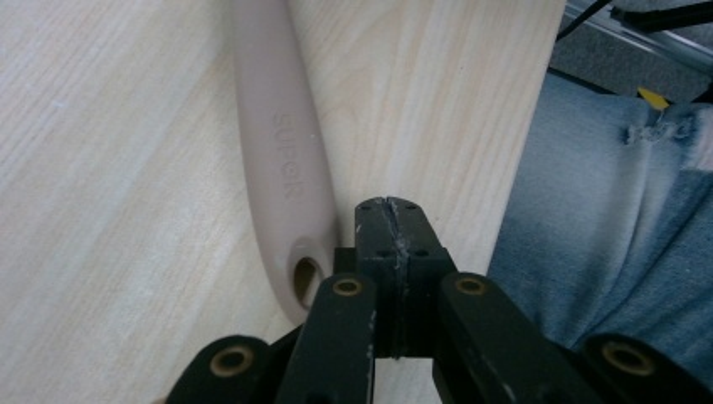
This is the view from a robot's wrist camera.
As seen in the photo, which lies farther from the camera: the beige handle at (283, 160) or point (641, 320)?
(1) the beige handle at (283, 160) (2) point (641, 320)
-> 2
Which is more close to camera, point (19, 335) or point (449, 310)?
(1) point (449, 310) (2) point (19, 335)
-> 1
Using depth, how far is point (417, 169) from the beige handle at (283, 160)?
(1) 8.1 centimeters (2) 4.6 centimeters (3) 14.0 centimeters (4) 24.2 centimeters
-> 2
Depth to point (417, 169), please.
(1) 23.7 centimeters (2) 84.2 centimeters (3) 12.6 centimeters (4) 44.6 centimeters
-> 3
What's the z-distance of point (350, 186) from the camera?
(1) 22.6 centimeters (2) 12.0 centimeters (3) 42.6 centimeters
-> 2
